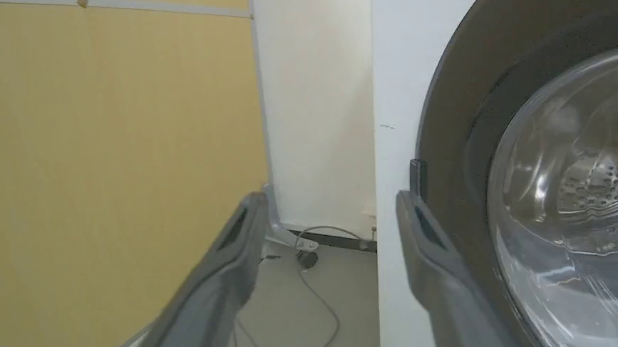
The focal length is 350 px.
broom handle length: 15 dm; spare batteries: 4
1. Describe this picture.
Two gray gripper fingers point toward a narrow gap between a yellow panel on the left and a white machine with a round door on the right, with a thin cable on the floor in the gap.
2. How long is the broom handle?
The broom handle is 15 dm long.
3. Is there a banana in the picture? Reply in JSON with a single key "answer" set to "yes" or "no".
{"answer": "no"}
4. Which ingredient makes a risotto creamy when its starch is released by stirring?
Short-grain rice, such as arborio
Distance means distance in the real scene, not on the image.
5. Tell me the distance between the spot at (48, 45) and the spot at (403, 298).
Approx. 28.8 in
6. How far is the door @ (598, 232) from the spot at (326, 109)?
Approx. 31.4 in
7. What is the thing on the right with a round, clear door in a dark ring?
It looks like a front-loading washing machine or dryer.
